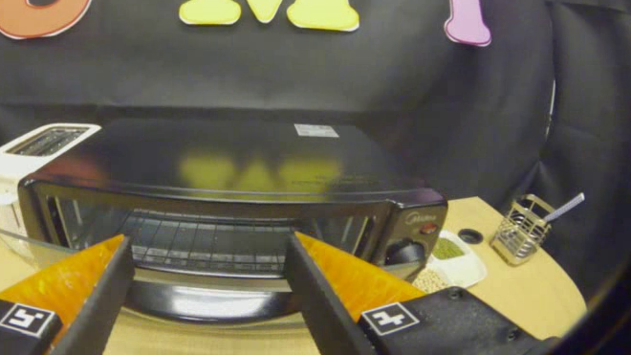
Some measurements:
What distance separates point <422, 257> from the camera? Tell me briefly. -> Point <422, 257> appears at a camera distance of 23.6 cm.
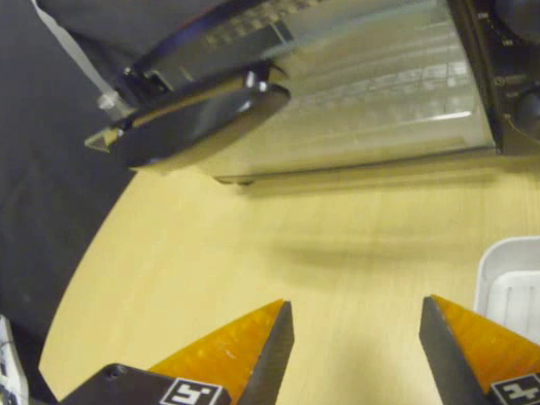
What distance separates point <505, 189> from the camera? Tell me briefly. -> Point <505, 189> appears at a camera distance of 19.6 cm.
